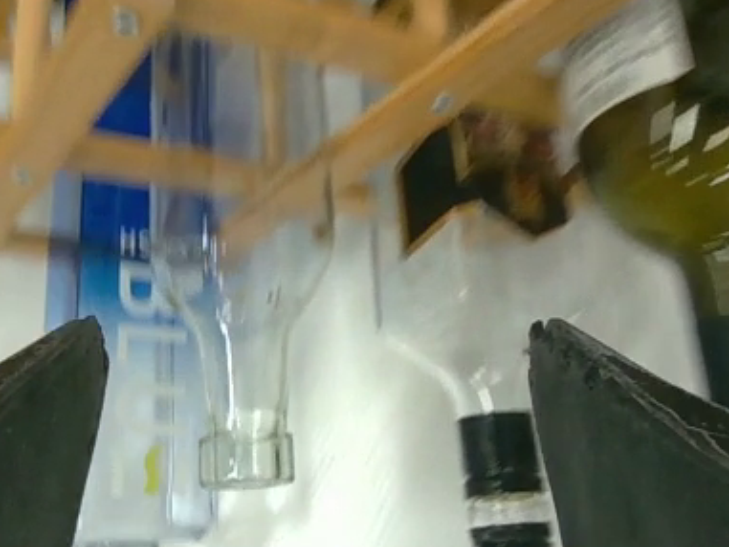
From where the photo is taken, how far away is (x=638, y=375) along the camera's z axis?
11.6 centimetres

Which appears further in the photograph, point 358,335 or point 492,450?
point 358,335

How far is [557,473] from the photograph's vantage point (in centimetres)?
13.5

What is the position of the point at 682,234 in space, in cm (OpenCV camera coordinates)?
(8.5, -1.1, 22.7)

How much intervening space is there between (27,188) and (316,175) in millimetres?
109

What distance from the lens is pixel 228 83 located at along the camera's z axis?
0.320 metres

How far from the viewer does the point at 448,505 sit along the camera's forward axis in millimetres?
372

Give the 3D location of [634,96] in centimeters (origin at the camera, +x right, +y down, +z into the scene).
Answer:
(7.2, -4.8, 22.5)

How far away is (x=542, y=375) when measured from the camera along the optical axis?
5.66 inches

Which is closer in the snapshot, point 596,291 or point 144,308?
point 144,308

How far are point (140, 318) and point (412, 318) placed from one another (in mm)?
108

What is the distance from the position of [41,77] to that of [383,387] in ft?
0.711

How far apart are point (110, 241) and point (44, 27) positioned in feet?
0.287

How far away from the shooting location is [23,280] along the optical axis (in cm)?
44.6

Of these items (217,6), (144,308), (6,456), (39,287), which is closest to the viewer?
(6,456)

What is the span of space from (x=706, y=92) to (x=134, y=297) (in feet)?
0.719

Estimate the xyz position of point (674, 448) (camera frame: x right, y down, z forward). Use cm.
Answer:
(3.3, 1.9, 9.1)

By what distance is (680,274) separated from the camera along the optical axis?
0.766 ft

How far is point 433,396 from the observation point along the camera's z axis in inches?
15.25

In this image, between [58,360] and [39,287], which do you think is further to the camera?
[39,287]

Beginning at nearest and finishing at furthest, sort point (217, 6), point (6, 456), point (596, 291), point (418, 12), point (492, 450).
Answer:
point (6, 456), point (217, 6), point (418, 12), point (492, 450), point (596, 291)

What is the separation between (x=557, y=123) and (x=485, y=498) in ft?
0.428

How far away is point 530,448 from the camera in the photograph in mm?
294
